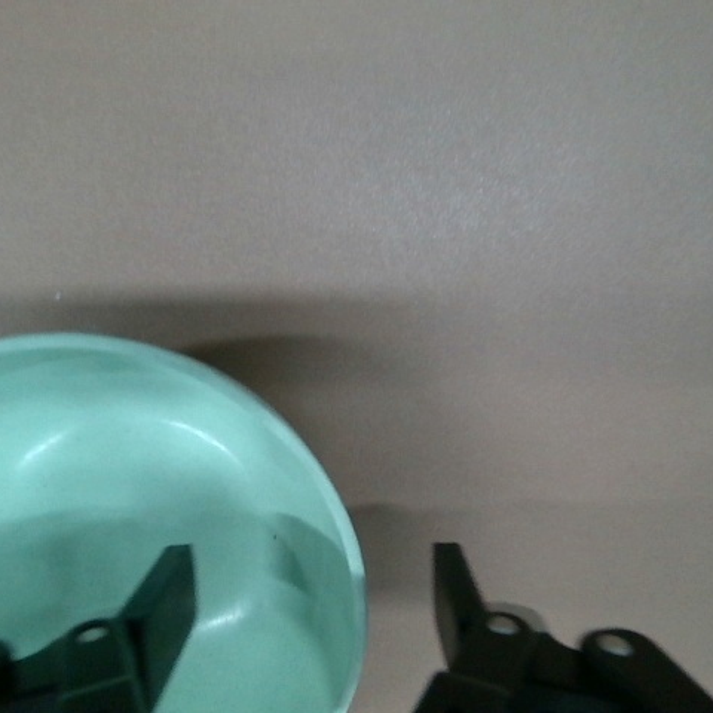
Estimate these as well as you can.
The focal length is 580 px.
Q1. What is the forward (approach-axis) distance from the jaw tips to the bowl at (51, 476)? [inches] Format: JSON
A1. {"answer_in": 0.6}

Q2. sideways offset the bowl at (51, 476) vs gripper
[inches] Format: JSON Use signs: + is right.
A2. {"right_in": -3.2}

